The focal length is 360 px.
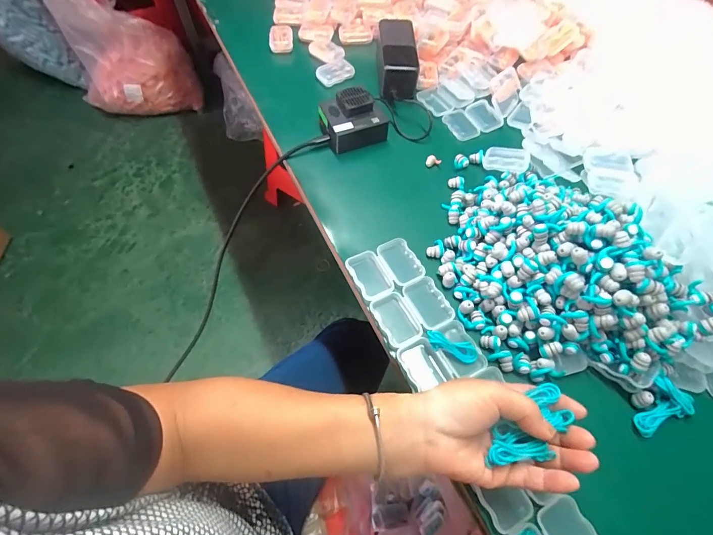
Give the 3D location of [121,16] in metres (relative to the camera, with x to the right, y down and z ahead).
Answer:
(-0.979, -1.048, 1.519)

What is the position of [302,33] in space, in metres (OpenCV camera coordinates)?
(-0.089, -0.386, 0.600)

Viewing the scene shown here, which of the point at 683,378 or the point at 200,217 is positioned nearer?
the point at 683,378

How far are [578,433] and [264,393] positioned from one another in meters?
0.23

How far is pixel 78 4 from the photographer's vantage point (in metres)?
1.49

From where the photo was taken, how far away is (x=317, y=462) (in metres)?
0.27

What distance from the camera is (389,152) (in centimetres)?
49.4

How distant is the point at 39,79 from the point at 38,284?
1.24 metres

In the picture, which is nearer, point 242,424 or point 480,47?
point 242,424

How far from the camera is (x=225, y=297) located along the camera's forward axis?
3.864ft

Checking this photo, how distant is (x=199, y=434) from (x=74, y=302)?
49.12 inches

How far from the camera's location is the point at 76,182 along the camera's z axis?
150.4cm

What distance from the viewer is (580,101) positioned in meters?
0.52

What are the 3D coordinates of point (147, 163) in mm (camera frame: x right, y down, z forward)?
(-857, -425, 1491)

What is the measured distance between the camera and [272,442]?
0.27m

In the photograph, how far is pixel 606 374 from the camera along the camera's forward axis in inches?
13.80

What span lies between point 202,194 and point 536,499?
4.691 feet

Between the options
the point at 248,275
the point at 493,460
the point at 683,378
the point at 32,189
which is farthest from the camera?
the point at 32,189

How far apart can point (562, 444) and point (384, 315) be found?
0.18 meters

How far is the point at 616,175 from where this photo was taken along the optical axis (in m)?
0.46

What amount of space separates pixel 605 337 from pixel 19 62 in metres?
2.65

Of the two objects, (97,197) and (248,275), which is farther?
(97,197)

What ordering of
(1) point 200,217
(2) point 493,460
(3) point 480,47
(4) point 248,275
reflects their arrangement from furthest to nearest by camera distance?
(1) point 200,217 → (4) point 248,275 → (3) point 480,47 → (2) point 493,460
